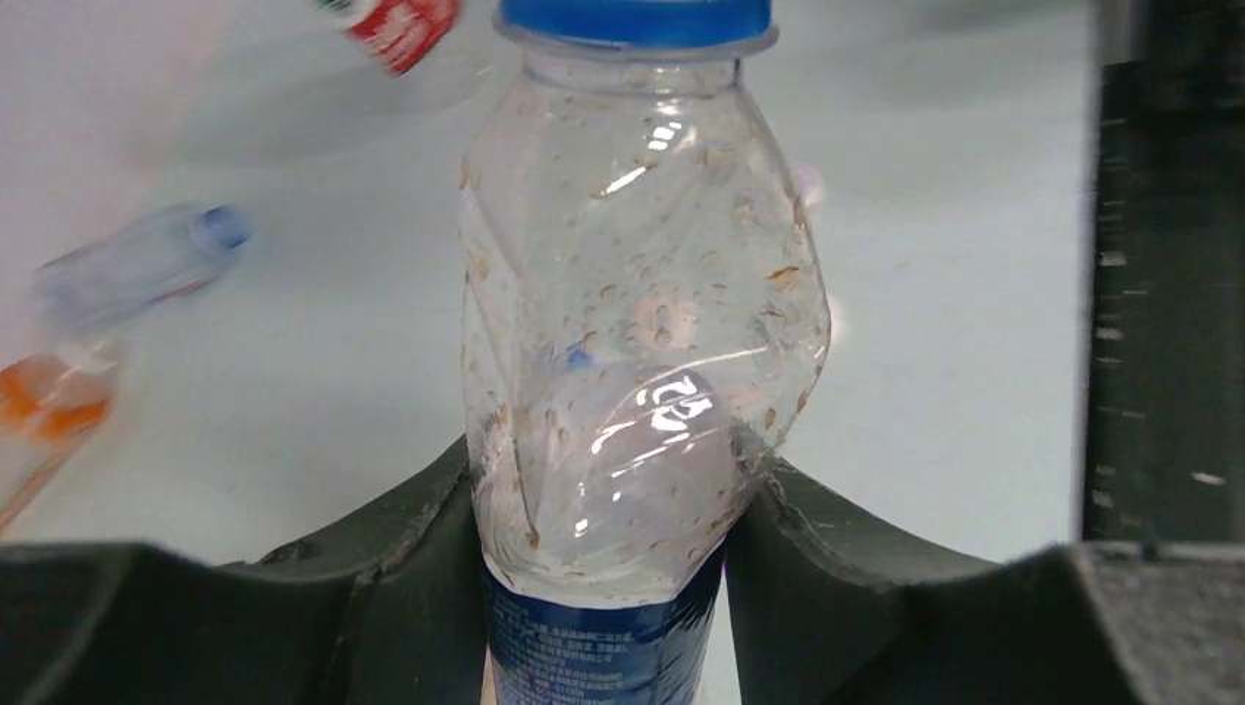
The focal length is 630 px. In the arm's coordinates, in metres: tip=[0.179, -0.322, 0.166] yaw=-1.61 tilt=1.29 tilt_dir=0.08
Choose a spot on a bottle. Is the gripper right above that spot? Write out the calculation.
Bottle: at (175, 250)
Spot straight below the gripper: (749, 513)
Error right in the image ≈ -0.384 m
Error up in the image ≈ 0.196 m
Image right, in the arm's axes = (cos(yaw), sin(yaw)) = (cos(-1.61), sin(-1.61)) = (-0.039, -0.999)
Image up, in the arm's axes = (-sin(yaw), cos(yaw)) = (0.999, -0.039)
Move = error right · image right + error up · image up = -0.384 · (-0.039, -0.999) + 0.196 · (0.999, -0.039) = (0.211, 0.376) m
Target = tip + move = (0.179, -0.322) + (0.211, 0.376) = (0.390, 0.054) m
Distance to move = √(0.211² + 0.376²) = 0.431 m
Lined up (within 0.02 m)? 0.431 ≥ 0.02, so no
